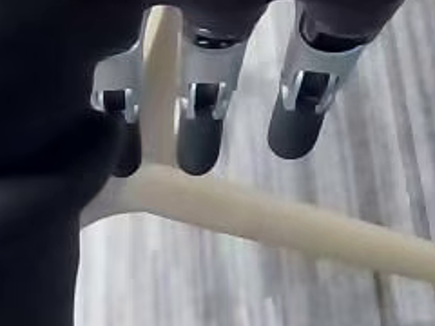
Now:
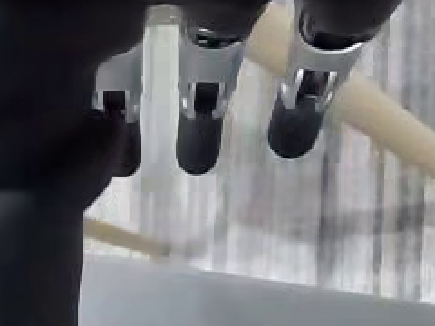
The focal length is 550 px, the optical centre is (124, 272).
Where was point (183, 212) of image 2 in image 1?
out of view
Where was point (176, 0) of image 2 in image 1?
on the gripper
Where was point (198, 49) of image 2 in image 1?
on the gripper
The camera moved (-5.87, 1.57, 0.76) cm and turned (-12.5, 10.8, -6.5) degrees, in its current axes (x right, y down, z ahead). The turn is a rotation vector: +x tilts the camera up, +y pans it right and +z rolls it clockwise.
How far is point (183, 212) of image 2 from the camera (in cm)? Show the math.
In image 1: out of view, so can't triangulate
Depth ≈ 74.0 cm
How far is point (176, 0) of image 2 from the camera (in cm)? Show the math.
In image 1: it moves with the camera, so can't triangulate
Depth ≈ 7.8 cm
